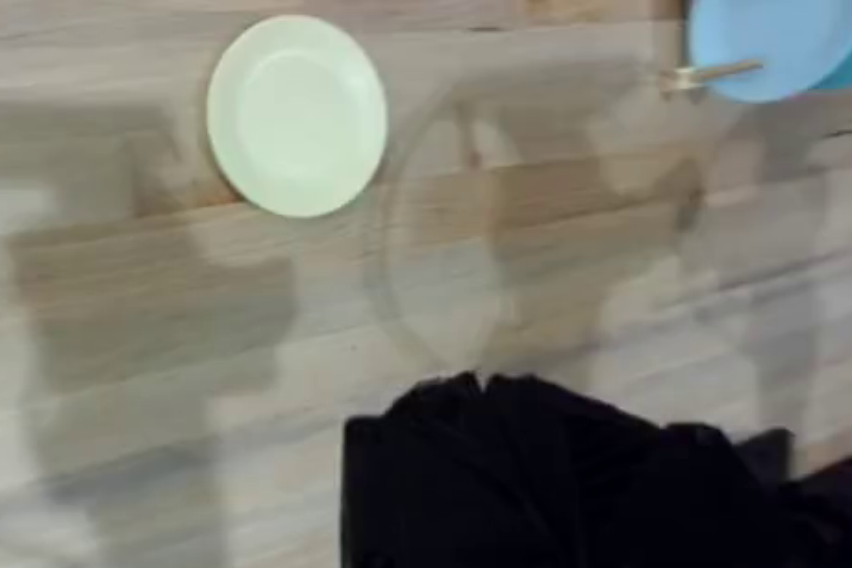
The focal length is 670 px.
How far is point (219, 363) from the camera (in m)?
0.418
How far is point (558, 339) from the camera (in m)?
0.528
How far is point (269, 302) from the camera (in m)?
0.424
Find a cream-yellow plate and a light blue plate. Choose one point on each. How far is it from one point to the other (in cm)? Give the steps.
Cream-yellow plate: pixel (293, 100), depth ≈ 40.2 cm
Light blue plate: pixel (801, 36), depth ≈ 45.5 cm
Gap across the image ≈ 34.5 cm
Depth gap = 45.5 - 40.2 = 5.3 cm
Total distance = sqrt(gap across the image^2 + depth gap^2) = sqrt(34.5^2 + 5.3^2) = 34.9 cm
